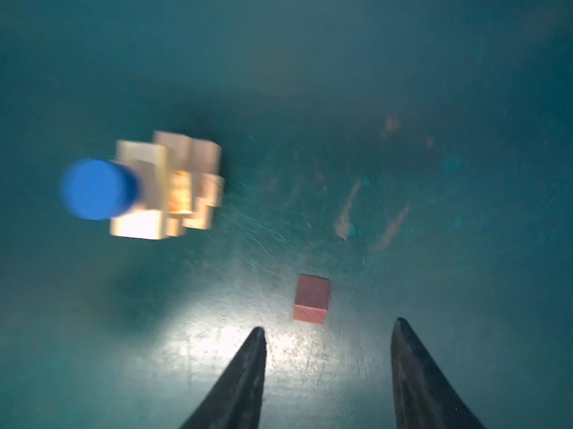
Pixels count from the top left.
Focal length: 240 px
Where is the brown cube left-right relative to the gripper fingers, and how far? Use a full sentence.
To line the gripper up with the brown cube, it needs to move 0.002 metres left.
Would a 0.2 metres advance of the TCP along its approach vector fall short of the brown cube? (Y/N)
N
